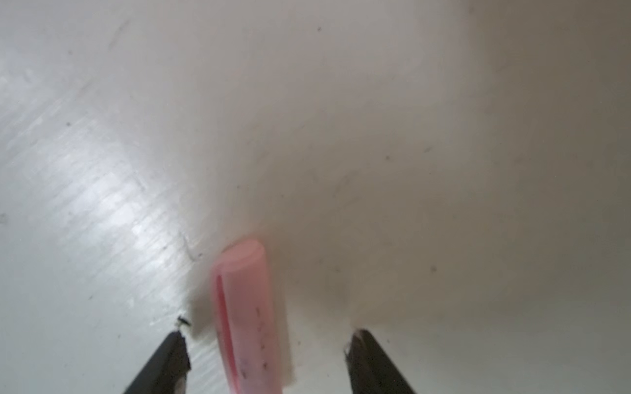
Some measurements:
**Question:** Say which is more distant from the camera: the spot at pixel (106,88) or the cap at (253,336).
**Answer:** the cap at (253,336)

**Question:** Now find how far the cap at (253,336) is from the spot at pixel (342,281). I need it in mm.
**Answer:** 31 mm

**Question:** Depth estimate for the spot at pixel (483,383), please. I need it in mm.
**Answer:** 131 mm

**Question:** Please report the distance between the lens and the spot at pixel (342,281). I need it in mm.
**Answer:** 105 mm

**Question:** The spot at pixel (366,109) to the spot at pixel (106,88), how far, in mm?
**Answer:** 64 mm

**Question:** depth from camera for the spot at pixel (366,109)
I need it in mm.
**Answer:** 85 mm

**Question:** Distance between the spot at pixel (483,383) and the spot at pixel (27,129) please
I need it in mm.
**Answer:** 160 mm

